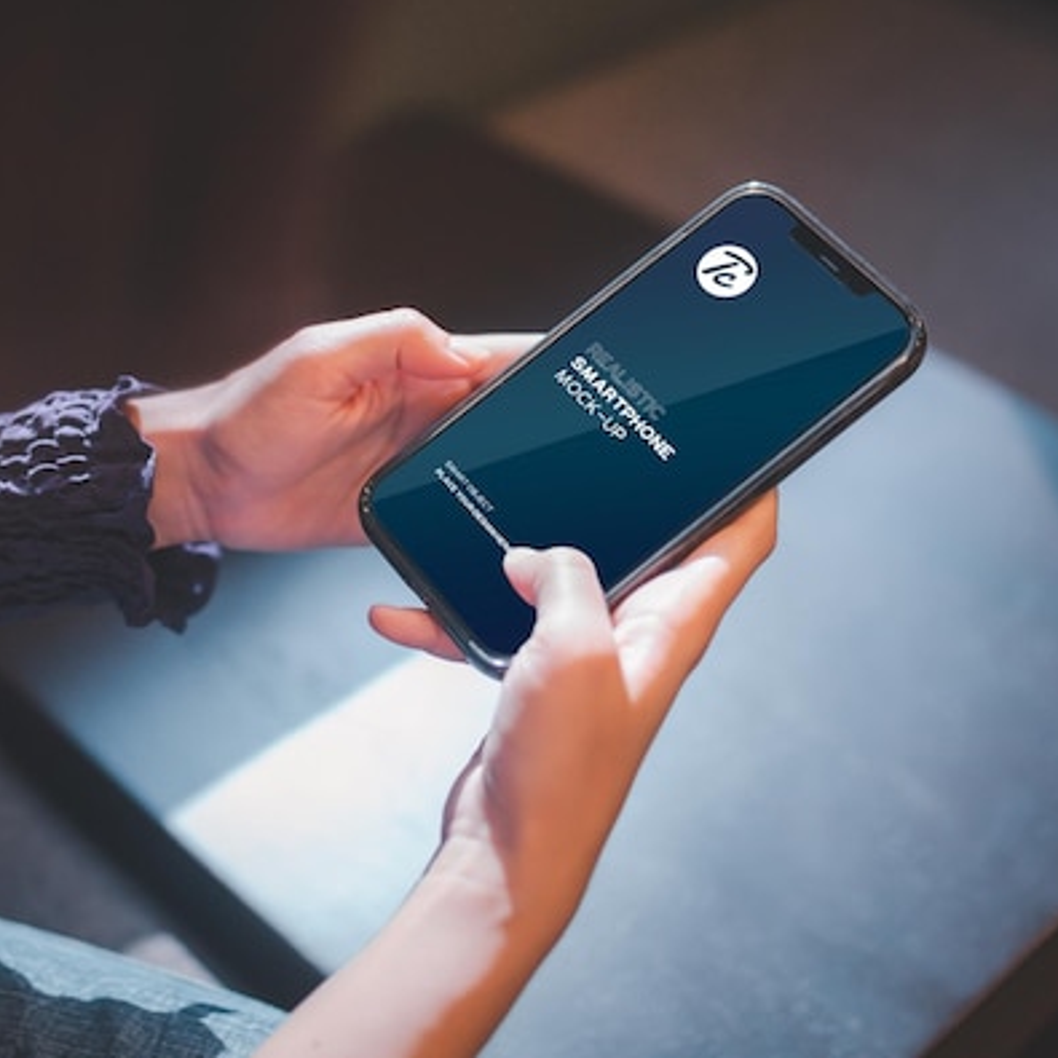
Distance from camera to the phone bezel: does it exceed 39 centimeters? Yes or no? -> yes
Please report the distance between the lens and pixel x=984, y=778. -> 77.2 centimeters
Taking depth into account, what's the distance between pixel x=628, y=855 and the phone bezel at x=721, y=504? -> 14.7 centimeters
